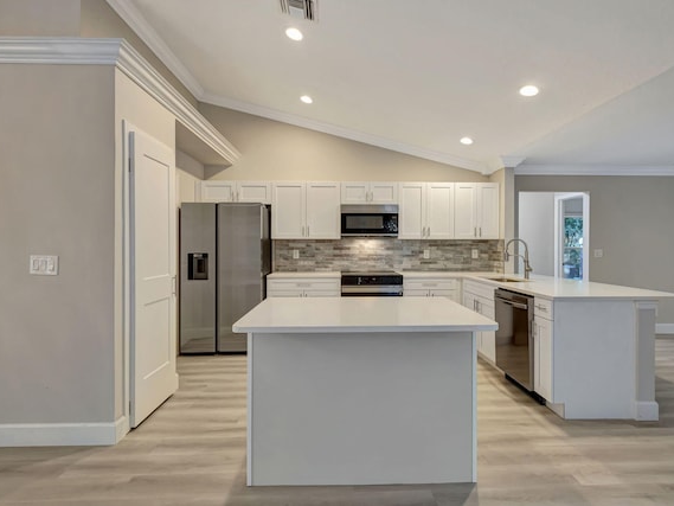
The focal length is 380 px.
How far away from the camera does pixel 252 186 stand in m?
4.91

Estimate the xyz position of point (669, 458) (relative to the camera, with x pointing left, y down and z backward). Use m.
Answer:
(-1.96, 1.21, -2.21)

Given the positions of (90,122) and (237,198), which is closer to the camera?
(90,122)

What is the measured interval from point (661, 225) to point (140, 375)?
6.55 metres

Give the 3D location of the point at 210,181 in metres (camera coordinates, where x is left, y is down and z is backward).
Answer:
(1.60, -0.90, -4.89)

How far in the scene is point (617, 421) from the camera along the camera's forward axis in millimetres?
2693

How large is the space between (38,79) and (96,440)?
2300mm

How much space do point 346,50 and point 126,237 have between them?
2.20m

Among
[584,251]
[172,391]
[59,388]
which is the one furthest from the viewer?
[584,251]

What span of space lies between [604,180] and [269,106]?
468 centimetres

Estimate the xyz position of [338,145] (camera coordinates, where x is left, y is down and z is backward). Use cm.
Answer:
(-2, -146, -518)

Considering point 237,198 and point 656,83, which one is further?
point 237,198

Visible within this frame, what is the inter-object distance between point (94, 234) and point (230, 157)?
2671mm

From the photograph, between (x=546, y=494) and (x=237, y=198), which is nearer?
(x=546, y=494)

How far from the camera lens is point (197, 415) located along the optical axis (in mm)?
2876

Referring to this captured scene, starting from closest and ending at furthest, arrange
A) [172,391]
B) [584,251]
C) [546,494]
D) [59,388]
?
[546,494] → [59,388] → [172,391] → [584,251]

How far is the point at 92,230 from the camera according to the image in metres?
2.48

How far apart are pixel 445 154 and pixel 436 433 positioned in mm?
3997

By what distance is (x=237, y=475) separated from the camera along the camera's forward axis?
6.86 ft

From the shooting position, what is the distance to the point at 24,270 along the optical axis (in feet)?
8.08

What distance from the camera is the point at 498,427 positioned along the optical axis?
261 centimetres

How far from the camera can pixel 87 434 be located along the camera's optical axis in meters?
2.44

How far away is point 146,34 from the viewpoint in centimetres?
354
